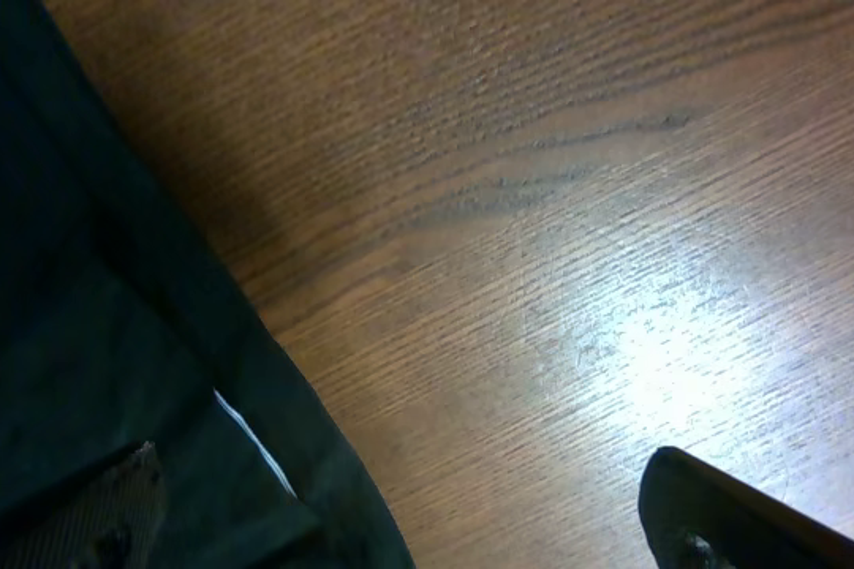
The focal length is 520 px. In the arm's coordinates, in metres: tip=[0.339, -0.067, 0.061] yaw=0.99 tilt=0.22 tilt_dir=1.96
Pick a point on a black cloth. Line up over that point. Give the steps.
Black cloth: at (81, 326)
Spot straight below the gripper: (374, 336)
Offset right in the picture ≈ -0.089 m
Offset up in the picture ≈ 0.006 m
Picture right, in the arm's axes = (cos(yaw), sin(yaw)) = (cos(0.99), sin(0.99)) = (0.549, 0.836)
Picture up, in the arm's axes = (-sin(yaw), cos(yaw)) = (-0.836, 0.549)
Move = offset right × picture right + offset up × picture up = -0.089 × (0.549, 0.836) + 0.006 × (-0.836, 0.549) = (-0.054, -0.071) m
New position = tip + move = (0.339, -0.067) + (-0.054, -0.071) = (0.285, -0.138) m
Length of the move = √((-0.054)² + (-0.071)²) = 0.089 m
Lined up already (within 0.02 m)? 0.089 ≥ 0.02, so no
